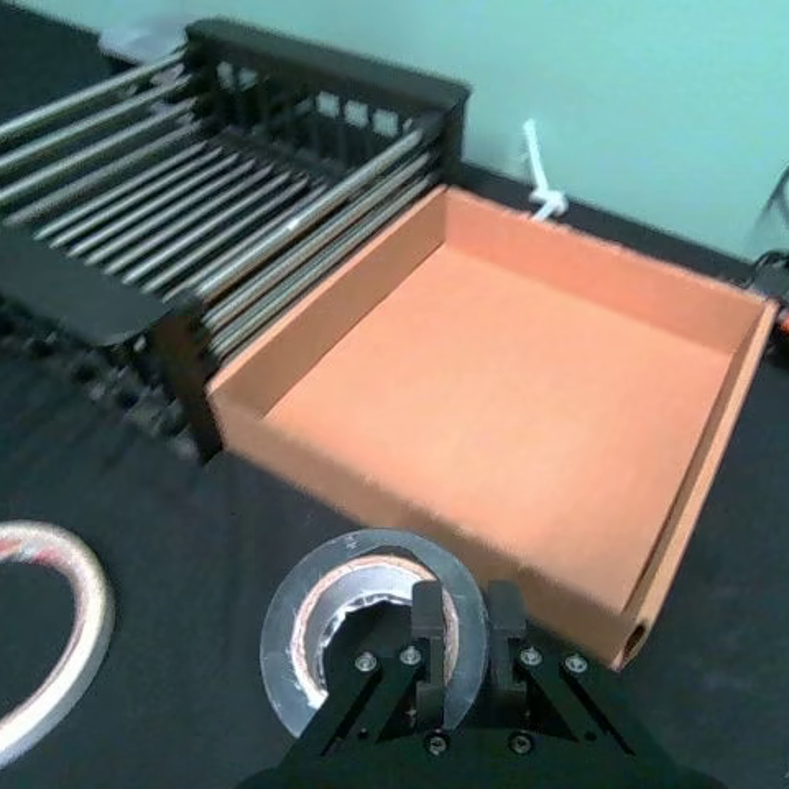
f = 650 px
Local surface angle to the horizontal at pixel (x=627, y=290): 88 degrees
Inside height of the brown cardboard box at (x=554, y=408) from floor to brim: 4 cm
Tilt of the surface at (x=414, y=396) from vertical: 89 degrees
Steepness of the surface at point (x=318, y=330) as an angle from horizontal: 89 degrees
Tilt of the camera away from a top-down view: 43 degrees
